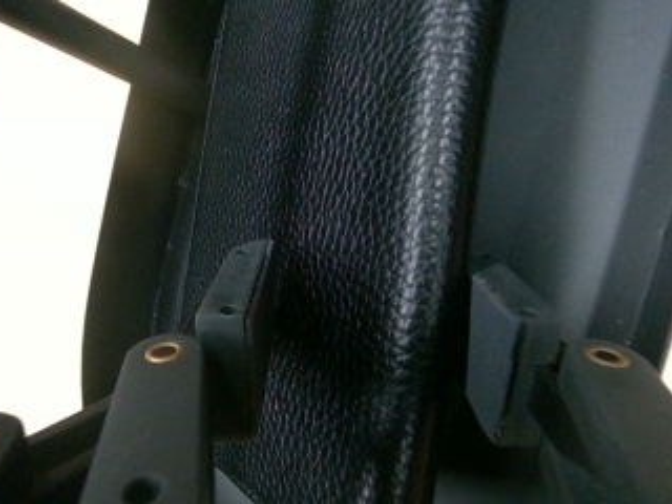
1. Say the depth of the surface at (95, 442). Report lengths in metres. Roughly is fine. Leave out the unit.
0.07
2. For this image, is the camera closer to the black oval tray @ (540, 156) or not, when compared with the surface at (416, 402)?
no
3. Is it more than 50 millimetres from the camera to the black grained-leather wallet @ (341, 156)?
yes
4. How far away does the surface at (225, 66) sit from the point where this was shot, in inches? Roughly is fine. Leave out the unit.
6
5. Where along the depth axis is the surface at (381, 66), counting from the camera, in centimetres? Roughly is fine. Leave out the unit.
9
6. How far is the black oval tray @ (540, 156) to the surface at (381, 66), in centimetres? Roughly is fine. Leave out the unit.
5
